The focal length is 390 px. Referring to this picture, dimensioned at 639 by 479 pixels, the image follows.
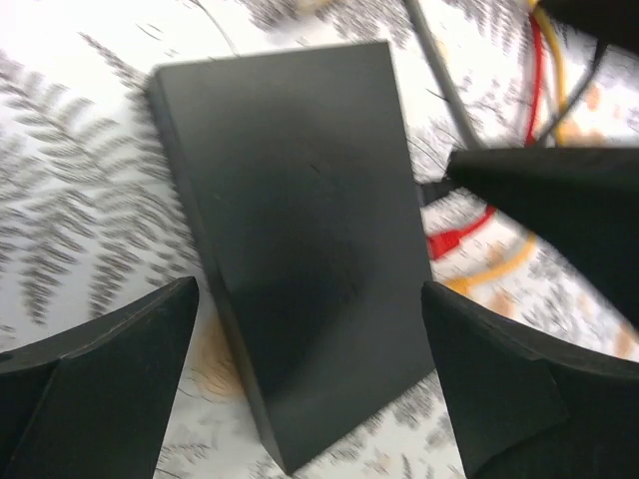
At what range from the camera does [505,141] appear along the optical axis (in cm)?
25.5

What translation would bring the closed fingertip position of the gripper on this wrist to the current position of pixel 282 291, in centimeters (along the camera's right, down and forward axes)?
(-1.0, 0.0, -0.2)

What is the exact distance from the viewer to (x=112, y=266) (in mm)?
139

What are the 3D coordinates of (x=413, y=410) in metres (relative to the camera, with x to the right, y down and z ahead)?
(0.060, 0.098, 0.228)

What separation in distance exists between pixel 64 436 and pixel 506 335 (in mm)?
95

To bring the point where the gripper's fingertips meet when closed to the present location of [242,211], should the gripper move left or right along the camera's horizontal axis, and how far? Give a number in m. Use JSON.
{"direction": "left", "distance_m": 0.023}

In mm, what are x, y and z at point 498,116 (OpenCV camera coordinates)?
(120, -81, 249)

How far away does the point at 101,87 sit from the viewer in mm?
133

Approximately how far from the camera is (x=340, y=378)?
16.4cm

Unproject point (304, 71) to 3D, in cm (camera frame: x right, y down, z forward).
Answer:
(-0.3, -6.4, 14.5)

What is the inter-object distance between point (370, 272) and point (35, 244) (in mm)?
124

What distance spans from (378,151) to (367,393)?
4.17 inches

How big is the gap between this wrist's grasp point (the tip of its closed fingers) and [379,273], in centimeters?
3.8

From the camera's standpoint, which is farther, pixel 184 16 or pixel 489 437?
pixel 184 16

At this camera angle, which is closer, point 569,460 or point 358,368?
point 569,460

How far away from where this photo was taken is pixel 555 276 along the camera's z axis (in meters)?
0.303

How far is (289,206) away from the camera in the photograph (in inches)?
5.75

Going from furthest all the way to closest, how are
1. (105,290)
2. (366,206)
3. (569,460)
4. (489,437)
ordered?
(366,206) → (105,290) → (489,437) → (569,460)

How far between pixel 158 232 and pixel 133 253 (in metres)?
0.012

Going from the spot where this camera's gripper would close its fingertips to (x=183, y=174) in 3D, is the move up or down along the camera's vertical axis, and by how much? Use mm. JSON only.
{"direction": "up", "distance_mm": 41}

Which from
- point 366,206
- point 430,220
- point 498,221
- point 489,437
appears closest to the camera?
point 489,437

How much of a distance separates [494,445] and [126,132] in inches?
5.80

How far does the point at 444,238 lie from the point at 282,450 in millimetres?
130

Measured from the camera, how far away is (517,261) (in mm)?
270

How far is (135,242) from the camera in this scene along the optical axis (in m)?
0.143

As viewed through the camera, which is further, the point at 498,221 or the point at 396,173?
the point at 498,221

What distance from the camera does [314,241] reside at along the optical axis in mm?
153
